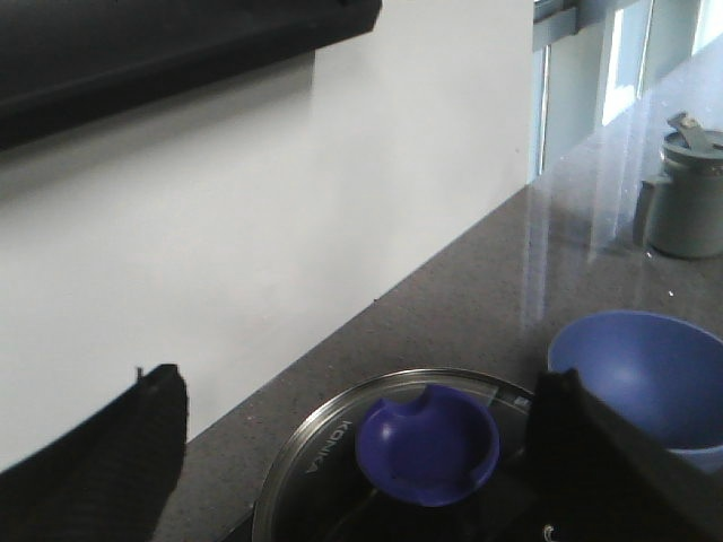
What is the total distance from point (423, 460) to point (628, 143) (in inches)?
33.74

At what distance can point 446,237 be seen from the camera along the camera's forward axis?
73.1cm

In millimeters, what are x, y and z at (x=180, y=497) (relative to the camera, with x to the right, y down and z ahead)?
(-144, 197, 445)

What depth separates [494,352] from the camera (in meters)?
0.55

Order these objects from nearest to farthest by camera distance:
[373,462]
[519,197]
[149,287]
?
[373,462] < [149,287] < [519,197]

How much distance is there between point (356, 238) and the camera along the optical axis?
0.59m

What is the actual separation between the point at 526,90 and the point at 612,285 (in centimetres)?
31.0

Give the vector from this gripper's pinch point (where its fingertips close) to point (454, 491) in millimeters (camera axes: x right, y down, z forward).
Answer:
(37, 64, 107)

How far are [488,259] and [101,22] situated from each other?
1.669ft

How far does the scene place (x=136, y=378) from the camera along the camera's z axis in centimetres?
43.1

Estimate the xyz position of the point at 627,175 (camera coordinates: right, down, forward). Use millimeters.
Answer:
(398, -110, 842)

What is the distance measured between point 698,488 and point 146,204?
378 mm

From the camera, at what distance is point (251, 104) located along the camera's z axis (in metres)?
0.43

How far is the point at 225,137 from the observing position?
424mm

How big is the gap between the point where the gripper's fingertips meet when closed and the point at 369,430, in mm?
142

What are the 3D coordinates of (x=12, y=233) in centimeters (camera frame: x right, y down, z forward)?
(-20.6, -0.9, 33.2)

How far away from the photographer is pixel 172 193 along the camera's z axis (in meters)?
0.40

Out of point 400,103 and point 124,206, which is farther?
point 400,103

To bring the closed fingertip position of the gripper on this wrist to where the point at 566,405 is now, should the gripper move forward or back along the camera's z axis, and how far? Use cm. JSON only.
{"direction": "back", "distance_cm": 2.1}

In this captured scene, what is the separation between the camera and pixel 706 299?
0.59 metres

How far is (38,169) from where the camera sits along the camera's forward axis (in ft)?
1.09

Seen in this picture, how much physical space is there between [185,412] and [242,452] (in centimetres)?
39.8

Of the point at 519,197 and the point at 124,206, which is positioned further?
the point at 519,197

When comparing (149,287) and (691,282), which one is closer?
(149,287)

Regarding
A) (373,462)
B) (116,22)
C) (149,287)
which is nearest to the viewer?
(373,462)

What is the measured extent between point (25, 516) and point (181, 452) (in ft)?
0.16

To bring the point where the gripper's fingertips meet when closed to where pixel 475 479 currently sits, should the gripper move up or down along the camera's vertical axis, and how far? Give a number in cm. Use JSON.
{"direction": "down", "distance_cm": 6.0}
